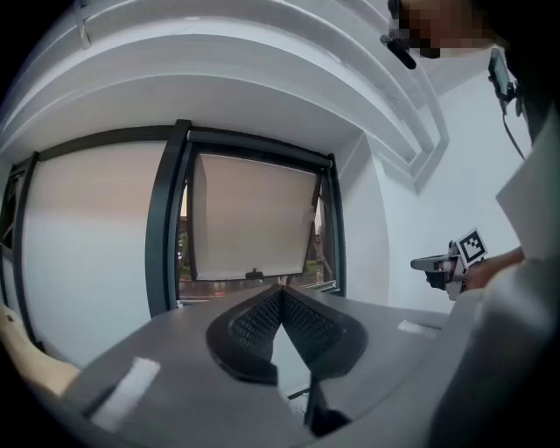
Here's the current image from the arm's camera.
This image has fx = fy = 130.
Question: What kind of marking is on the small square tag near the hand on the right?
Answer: It has a black and white blocky square pattern, like a fiducial marker.

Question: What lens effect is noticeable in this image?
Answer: Wide fisheye distortion with dark corners

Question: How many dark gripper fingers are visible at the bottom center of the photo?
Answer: There are two dark gripper fingers.

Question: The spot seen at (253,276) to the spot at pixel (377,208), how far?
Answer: 0.858 m.

